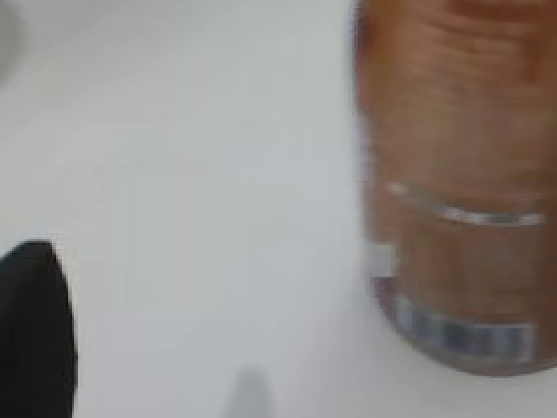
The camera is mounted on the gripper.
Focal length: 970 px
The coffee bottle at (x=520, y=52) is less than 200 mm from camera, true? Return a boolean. True
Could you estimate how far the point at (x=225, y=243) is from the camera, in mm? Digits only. 214
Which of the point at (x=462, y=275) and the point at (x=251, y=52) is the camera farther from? point at (x=251, y=52)
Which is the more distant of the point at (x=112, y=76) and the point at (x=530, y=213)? point at (x=112, y=76)
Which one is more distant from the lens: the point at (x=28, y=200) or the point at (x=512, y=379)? point at (x=28, y=200)
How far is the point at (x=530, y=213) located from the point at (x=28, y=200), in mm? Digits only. 128
